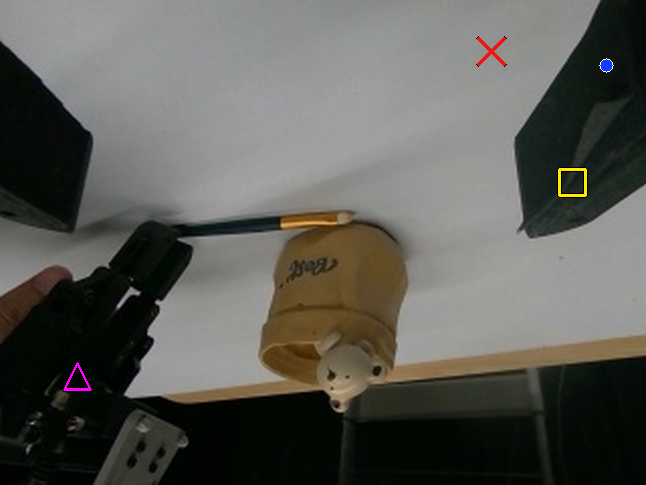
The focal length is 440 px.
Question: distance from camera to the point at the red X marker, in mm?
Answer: 166

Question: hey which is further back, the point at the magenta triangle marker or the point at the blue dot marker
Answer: point at the magenta triangle marker

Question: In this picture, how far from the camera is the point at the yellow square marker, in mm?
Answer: 67

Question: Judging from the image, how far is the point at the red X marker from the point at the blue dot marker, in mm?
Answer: 121

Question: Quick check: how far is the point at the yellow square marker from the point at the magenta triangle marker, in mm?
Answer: 245

